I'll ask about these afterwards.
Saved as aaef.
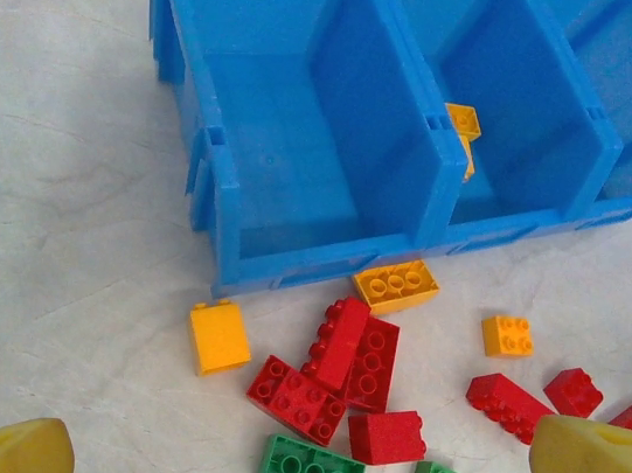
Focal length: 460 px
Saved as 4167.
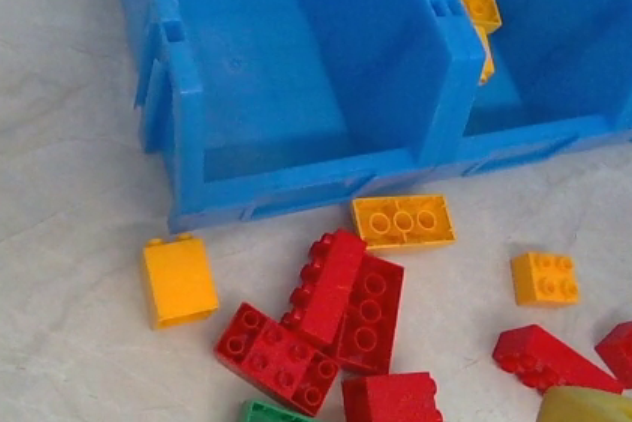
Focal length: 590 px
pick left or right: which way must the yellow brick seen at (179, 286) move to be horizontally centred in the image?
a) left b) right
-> b) right
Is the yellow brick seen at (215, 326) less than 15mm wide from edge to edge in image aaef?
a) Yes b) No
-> b) No
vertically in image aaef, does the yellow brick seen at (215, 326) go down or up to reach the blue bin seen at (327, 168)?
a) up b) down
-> a) up
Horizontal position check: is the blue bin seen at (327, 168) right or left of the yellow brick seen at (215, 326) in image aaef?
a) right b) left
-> a) right
